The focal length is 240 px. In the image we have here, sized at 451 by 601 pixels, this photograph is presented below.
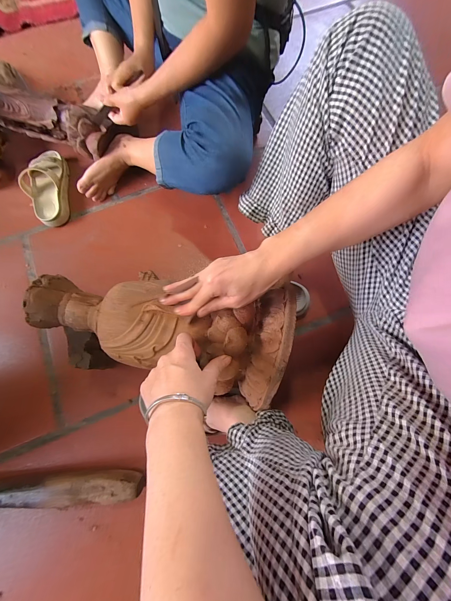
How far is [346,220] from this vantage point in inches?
10.88

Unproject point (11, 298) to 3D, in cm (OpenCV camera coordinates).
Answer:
(-54.1, -0.6, 61.0)

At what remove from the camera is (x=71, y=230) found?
25.03 inches

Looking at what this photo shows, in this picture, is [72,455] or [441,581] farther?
[72,455]

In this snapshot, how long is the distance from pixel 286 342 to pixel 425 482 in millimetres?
187

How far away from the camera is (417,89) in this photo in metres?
0.302

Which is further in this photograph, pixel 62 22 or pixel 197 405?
pixel 62 22

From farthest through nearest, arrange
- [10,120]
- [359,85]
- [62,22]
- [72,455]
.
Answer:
[62,22]
[10,120]
[72,455]
[359,85]

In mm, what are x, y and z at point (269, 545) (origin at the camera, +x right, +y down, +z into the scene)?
(30, 167, 164)

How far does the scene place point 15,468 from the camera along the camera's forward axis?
0.497 metres

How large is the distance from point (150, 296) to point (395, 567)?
33.5 cm

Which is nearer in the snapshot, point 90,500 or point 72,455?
point 90,500

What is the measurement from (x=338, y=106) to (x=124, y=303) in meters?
0.392

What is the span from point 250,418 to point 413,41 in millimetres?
546

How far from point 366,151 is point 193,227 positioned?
0.416m

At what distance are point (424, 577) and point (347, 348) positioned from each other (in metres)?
0.294

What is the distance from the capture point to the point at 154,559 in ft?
0.447

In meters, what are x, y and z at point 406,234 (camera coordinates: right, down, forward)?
(0.249, -0.091, 0.330)

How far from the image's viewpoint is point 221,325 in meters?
0.329

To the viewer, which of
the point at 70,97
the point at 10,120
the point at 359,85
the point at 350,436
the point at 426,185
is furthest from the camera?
the point at 70,97

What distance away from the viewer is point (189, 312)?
1.110ft

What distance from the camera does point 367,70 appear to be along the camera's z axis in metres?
0.294

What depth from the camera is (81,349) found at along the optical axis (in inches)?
16.96
